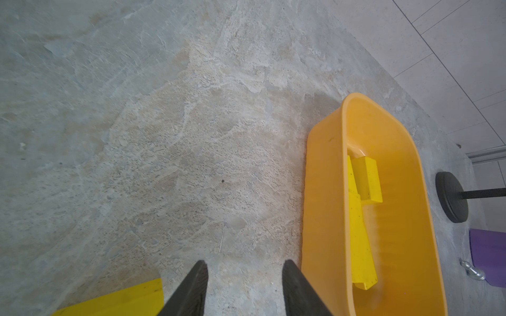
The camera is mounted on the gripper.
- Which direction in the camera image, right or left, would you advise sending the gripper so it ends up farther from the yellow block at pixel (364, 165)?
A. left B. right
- A. left
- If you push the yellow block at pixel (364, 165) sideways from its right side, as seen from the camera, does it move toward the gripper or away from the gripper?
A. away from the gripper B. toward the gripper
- B. toward the gripper
